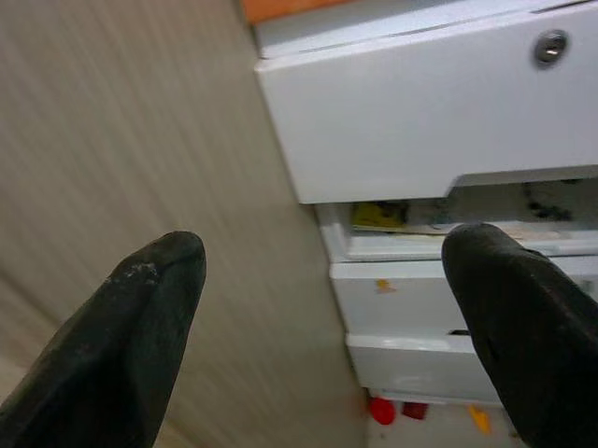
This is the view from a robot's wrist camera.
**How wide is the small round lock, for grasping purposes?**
1.9 centimetres

